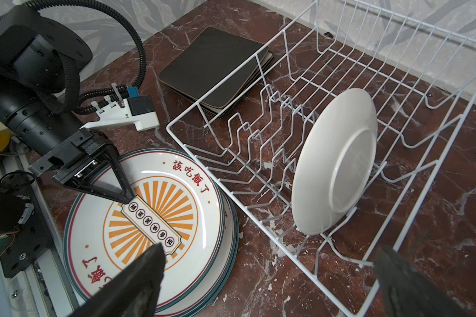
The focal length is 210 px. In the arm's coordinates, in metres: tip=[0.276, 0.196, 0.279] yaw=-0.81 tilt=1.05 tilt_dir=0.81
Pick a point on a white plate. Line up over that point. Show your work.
White plate: pixel (336, 159)
Where the gripper would land: (281, 272)
Offset right in the picture ≈ 0.071 m
Offset up in the picture ≈ 0.098 m
Picture right, in the arm's axes = (cos(yaw), sin(yaw)) = (cos(-0.81), sin(-0.81)) = (0.689, -0.724)
Picture up, in the arm's axes = (-sin(yaw), cos(yaw)) = (0.724, 0.689)
Move = offset right × picture right + offset up × picture up = 0.071 × (0.689, -0.724) + 0.098 × (0.724, 0.689) = (0.120, 0.016) m
New position = tip + move = (0.276, 0.196) + (0.120, 0.016) = (0.396, 0.212) m
Length of the move = √(0.120² + 0.016²) = 0.121 m
Lined up before moving (within 0.02 m)? 0.121 ≥ 0.02, so no
